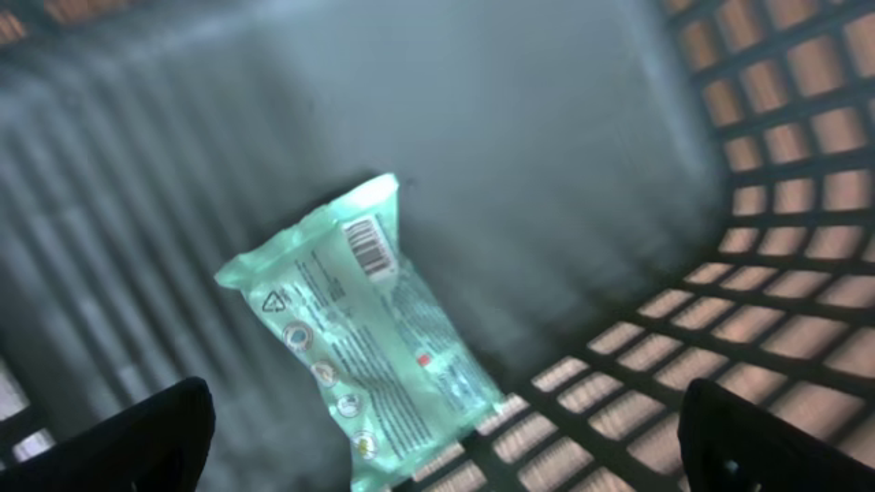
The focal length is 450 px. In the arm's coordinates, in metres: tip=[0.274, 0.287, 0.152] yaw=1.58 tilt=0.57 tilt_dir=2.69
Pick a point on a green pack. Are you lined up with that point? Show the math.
Green pack: at (335, 291)
Going straight down, the gripper lands at: (371, 334)
Offset right in the picture ≈ -0.016 m
Offset up in the picture ≈ 0.019 m
Picture right, in the arm's axes = (cos(yaw), sin(yaw)) = (cos(1.58), sin(1.58)) = (-0.009, 1.000)
Picture up, in the arm's axes = (-sin(yaw), cos(yaw)) = (-1.000, -0.009)
Move = offset right × picture right + offset up × picture up = -0.016 × (-0.009, 1.000) + 0.019 × (-1.000, -0.009) = (-0.019, -0.016) m
Goal = tip + move = (0.274, 0.287) + (-0.019, -0.016) = (0.255, 0.271) m
Distance to move = √((-0.019)² + (-0.016)²) = 0.025 m
Lined up (within 0.02 m)? 0.025 ≥ 0.02, so no
